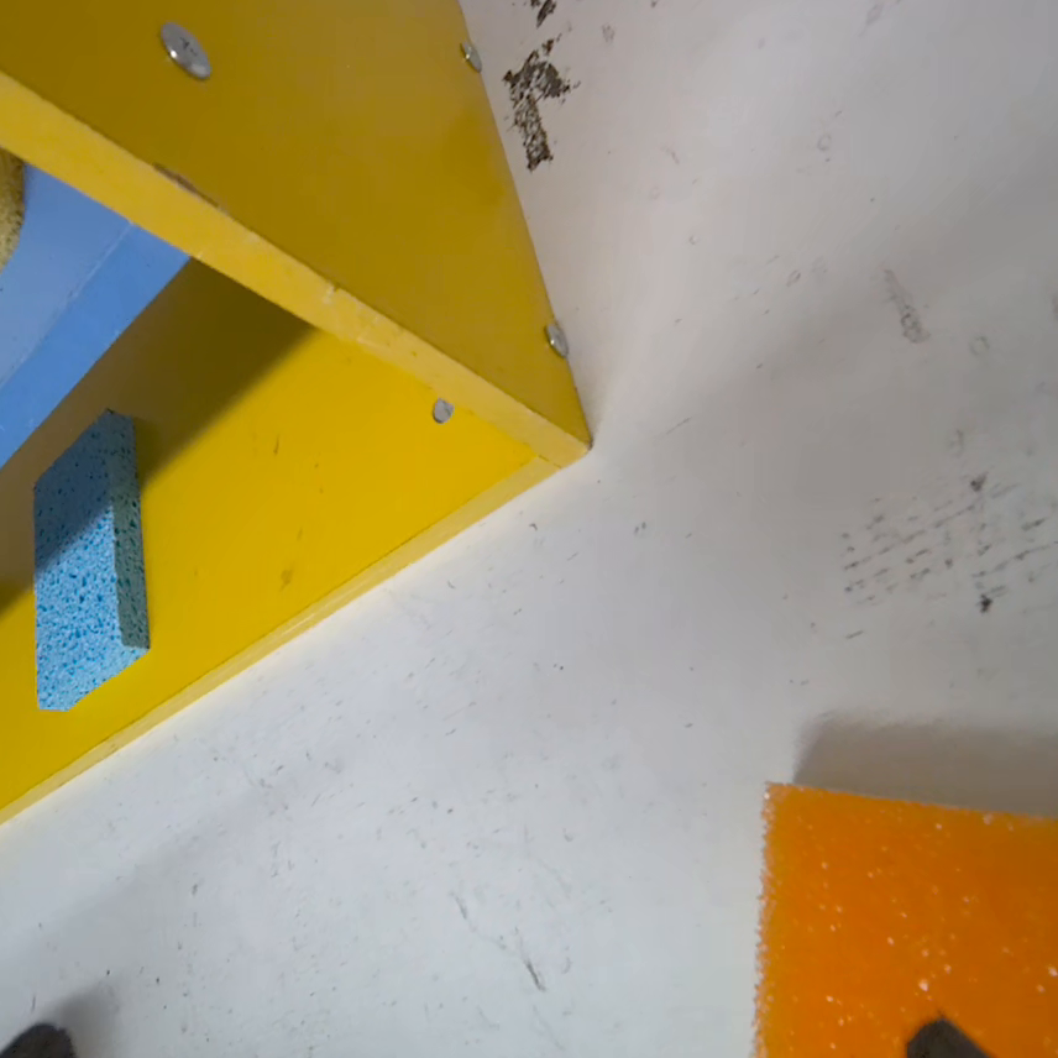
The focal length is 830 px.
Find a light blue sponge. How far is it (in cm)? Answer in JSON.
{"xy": [87, 495], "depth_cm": 40.1}
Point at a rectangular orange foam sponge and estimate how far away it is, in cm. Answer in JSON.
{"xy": [935, 912], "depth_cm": 16.4}
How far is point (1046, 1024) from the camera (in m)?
0.15
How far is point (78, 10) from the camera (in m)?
0.14
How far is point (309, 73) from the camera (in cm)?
20.3
